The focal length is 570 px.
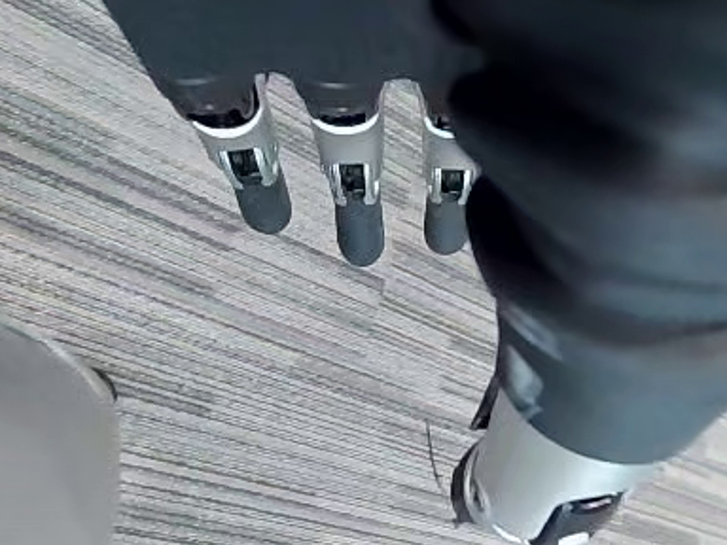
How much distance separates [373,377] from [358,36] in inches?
21.08

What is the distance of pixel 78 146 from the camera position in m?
0.524

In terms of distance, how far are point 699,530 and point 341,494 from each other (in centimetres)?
59.6

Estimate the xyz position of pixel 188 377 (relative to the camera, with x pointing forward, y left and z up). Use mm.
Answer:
(522, 153, -96)

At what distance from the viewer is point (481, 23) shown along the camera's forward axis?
6.2cm

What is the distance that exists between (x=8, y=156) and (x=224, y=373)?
0.242 m

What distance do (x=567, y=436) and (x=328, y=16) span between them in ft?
0.216

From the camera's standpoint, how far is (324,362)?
0.578 metres

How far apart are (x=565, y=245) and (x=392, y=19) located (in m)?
0.037

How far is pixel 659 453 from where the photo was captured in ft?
0.262

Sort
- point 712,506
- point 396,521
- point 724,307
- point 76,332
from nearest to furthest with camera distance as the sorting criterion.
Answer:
point 724,307
point 76,332
point 396,521
point 712,506

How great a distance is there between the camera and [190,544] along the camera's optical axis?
19.41 inches

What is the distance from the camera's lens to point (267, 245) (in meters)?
0.578

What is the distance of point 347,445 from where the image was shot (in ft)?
1.867

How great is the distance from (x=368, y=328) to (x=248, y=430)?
16.0 centimetres

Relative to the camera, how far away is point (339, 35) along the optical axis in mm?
82

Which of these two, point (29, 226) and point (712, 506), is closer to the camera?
point (29, 226)

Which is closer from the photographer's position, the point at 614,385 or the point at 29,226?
the point at 614,385

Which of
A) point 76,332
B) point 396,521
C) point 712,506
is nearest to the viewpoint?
point 76,332

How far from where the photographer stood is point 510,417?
84 mm

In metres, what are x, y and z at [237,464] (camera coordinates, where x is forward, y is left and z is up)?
(0.523, 0.113, -0.177)

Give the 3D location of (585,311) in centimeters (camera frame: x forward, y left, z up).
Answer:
(6.3, -2.6, -0.5)
